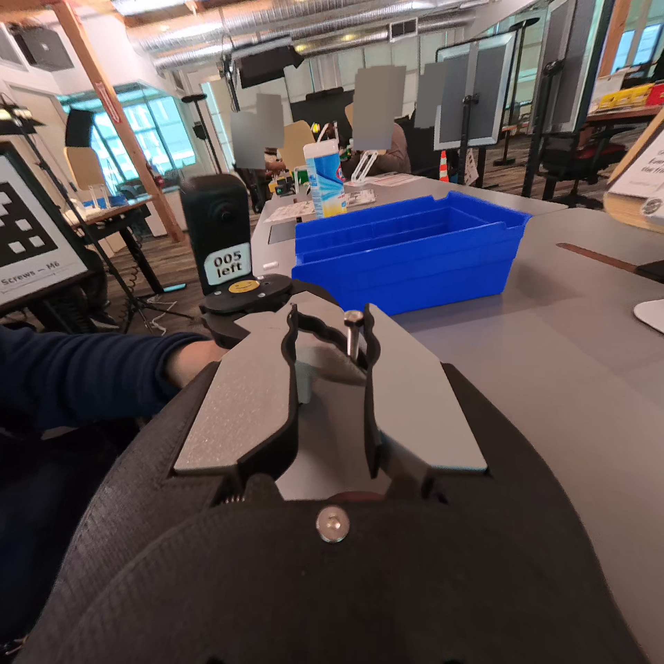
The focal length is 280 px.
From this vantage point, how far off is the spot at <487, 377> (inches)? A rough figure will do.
11 inches

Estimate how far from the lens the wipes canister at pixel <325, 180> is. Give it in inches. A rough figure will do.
27 inches

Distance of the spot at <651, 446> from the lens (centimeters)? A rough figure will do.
19 centimeters

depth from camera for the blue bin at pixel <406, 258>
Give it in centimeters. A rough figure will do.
33 centimeters

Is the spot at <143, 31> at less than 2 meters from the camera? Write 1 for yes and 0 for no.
0

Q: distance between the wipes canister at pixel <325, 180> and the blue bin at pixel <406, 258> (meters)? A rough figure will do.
0.46 meters

